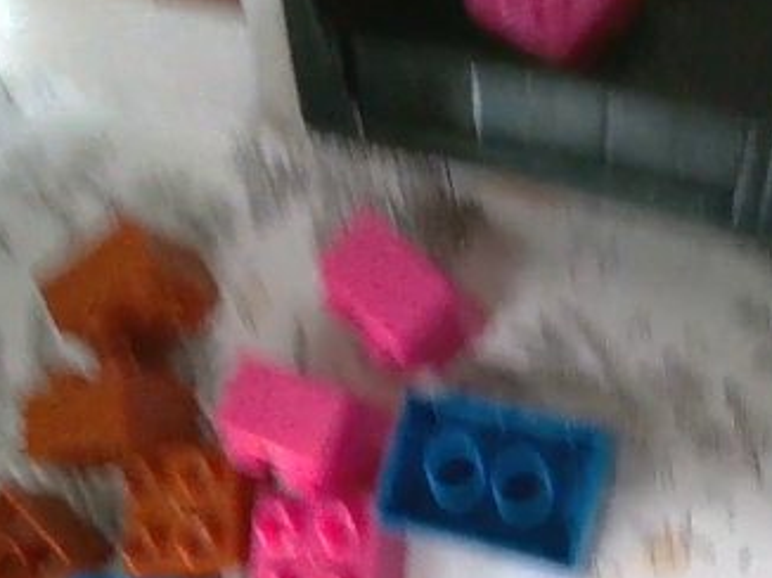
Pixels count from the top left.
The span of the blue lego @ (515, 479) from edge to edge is 3.0 cm.
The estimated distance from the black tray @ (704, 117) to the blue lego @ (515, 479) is 8.5 cm.
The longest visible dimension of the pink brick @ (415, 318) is 3.9 cm.
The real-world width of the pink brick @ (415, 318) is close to 2.3 cm.
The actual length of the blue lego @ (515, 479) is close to 5.0 cm.
